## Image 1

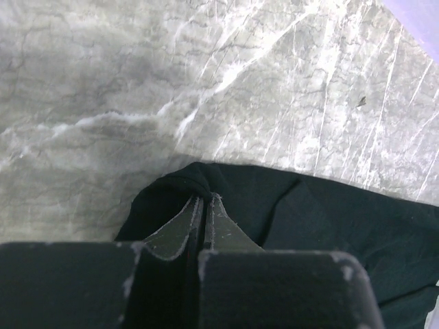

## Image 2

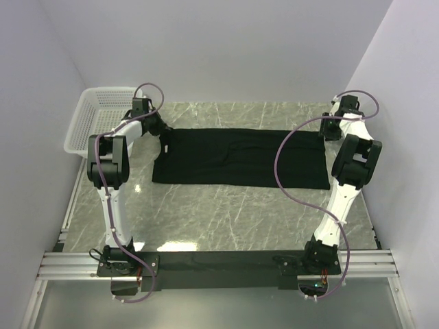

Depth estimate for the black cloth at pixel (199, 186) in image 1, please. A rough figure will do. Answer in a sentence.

Along the camera's viewing axis, the black cloth at pixel (199, 186) in image 1 is 155 millimeters out.

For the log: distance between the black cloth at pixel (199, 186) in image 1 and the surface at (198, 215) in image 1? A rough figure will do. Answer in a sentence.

The vector from the black cloth at pixel (199, 186) in image 1 to the surface at (198, 215) in image 1 has a length of 47 millimeters.

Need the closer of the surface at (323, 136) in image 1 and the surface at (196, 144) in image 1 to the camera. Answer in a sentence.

Between the surface at (323, 136) in image 1 and the surface at (196, 144) in image 1, the one more in the foreground is the surface at (196, 144) in image 1.

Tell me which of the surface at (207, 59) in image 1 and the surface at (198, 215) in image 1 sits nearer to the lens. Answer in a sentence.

Between the surface at (198, 215) in image 1 and the surface at (207, 59) in image 1, the nearer to the camera turns out to be the surface at (198, 215) in image 1.

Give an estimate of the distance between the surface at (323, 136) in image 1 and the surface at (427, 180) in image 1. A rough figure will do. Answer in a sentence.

As the crow flies, the surface at (323, 136) in image 1 to the surface at (427, 180) in image 1 is 289 millimeters.

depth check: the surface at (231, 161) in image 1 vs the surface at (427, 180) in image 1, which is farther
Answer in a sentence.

Of the surface at (231, 161) in image 1 and the surface at (427, 180) in image 1, the one with the larger depth is the surface at (427, 180) in image 1.

